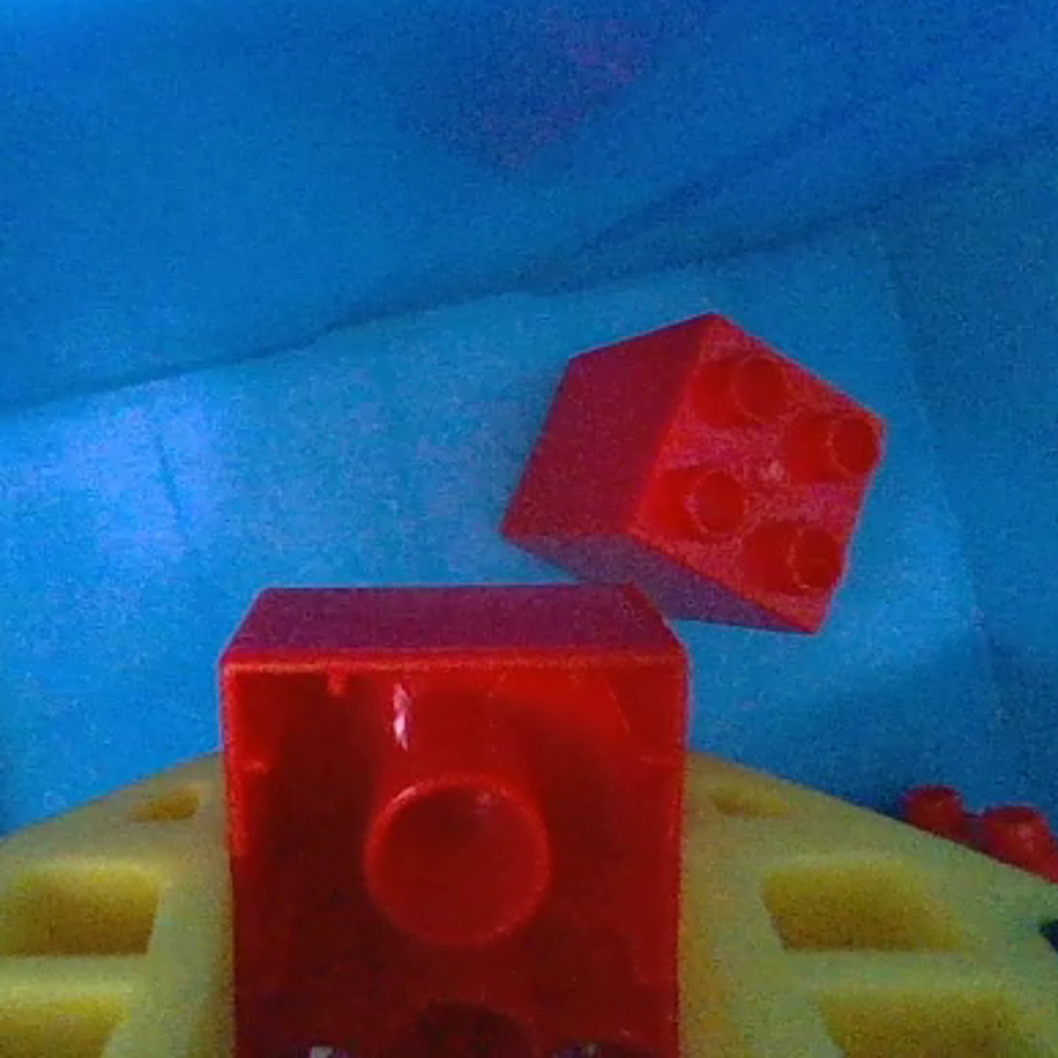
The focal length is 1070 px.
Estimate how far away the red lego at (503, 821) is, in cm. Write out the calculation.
Real size ≈ 2.7 cm
Edges: (231, 821), (679, 821)
Size in pixels = 679 - 231 = 448 px
Distance from the camera = focal length × real size / size in pixels = 1070 × 2.7 / 448 = 6.4 cm
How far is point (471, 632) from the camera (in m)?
0.067
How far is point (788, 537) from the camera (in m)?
0.138
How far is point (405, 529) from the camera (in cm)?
15.9
